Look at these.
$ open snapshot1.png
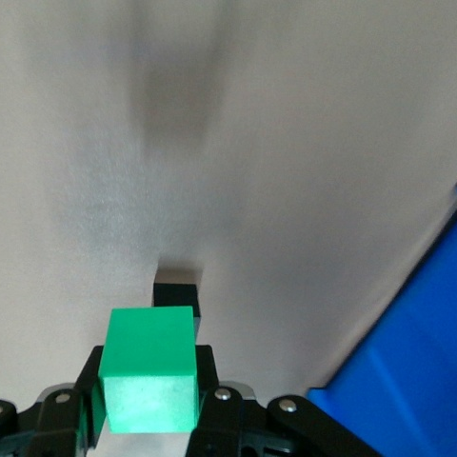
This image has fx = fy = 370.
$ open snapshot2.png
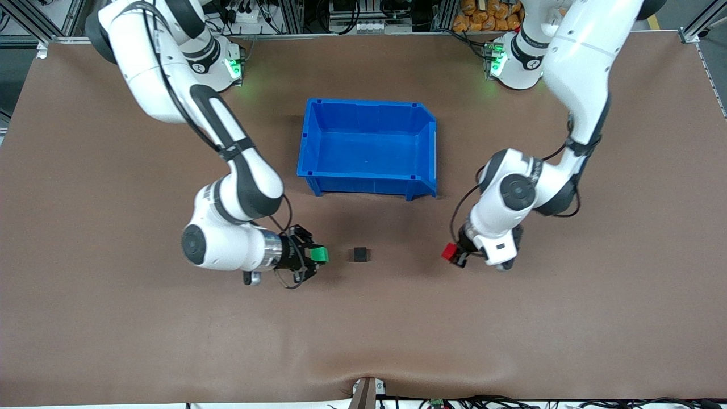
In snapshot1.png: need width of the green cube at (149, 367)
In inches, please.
roughly 1.4 in

